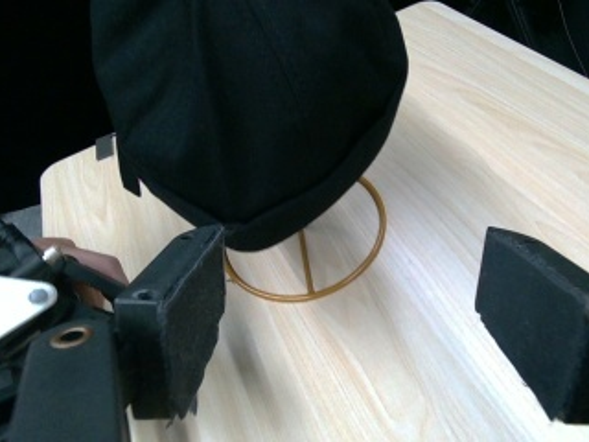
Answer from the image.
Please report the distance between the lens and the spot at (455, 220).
13.5 in
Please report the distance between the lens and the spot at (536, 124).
15.3 in
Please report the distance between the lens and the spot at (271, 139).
7.2 in
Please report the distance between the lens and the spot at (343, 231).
14.3 in
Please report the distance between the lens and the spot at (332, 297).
12.8 in
